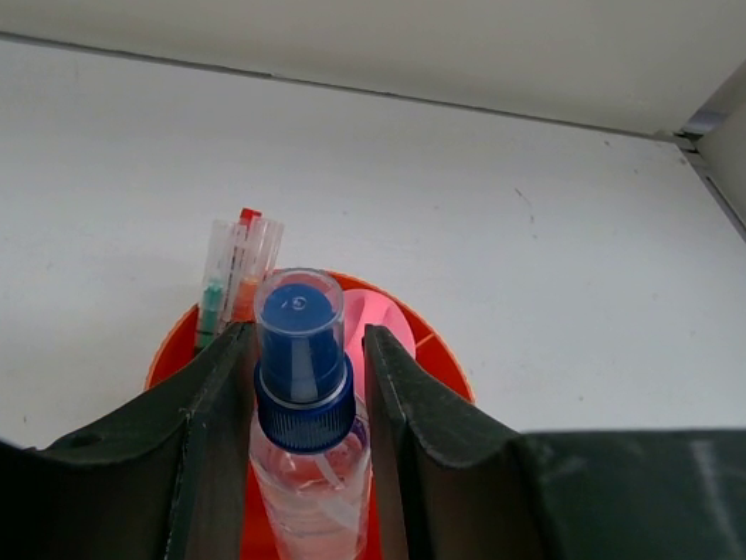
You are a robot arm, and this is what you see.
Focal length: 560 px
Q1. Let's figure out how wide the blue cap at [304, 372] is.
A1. 1.7 centimetres

